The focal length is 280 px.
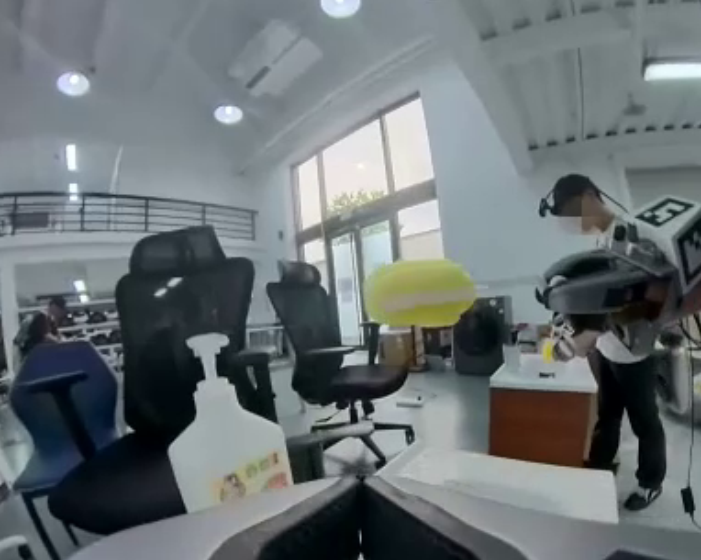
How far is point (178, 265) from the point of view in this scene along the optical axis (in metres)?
0.912

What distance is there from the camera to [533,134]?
267.6cm

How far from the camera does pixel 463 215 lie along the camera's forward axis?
3613mm

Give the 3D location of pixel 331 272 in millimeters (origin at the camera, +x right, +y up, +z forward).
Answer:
(-384, 154, 5570)

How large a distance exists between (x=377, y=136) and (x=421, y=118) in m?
0.893

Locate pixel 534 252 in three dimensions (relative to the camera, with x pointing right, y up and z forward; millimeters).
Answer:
(2189, 408, 2993)

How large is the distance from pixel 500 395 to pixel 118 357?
544.6 centimetres

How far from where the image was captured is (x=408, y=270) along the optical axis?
0.217 meters

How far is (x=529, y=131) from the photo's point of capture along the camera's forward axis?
103.30 inches

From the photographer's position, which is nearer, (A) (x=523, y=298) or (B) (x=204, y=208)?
(A) (x=523, y=298)

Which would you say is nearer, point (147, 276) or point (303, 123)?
point (147, 276)

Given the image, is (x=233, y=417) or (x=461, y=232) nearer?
(x=233, y=417)

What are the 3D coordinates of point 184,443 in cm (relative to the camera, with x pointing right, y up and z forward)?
(-14.1, -12.9, 18.3)

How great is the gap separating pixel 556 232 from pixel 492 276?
37.16 inches

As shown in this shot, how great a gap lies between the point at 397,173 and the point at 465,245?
1855 millimetres

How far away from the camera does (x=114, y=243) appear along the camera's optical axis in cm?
432.3

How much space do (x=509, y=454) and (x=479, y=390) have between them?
1.503 m

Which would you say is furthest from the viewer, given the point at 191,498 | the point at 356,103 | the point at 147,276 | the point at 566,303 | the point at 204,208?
the point at 204,208

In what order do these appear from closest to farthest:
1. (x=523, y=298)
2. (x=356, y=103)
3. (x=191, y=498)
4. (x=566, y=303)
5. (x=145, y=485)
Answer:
(x=191, y=498), (x=566, y=303), (x=145, y=485), (x=523, y=298), (x=356, y=103)

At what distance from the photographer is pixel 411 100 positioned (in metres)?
4.462

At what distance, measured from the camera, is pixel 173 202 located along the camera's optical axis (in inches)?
203.83

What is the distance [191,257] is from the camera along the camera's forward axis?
36.42 inches

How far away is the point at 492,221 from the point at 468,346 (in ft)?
5.396
